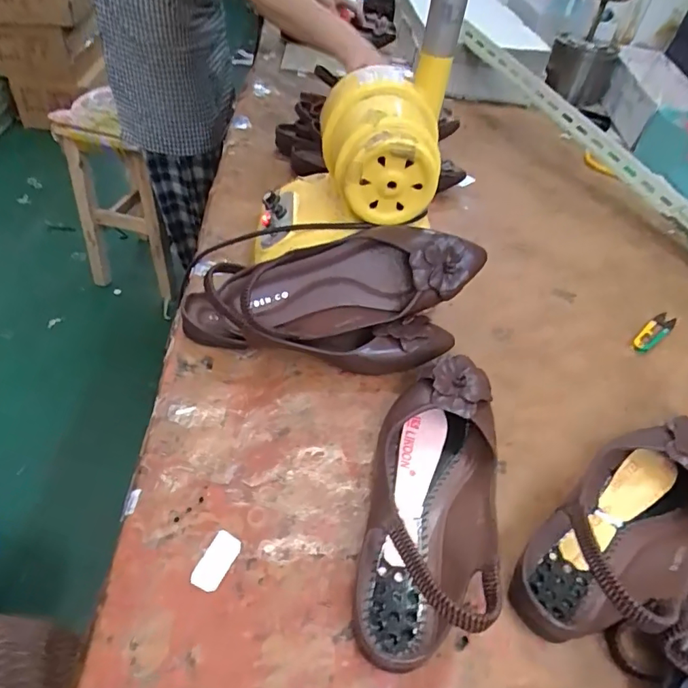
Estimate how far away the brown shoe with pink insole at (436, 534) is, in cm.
38.8
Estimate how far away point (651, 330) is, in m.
0.591
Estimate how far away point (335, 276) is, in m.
0.467
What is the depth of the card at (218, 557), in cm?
35.8
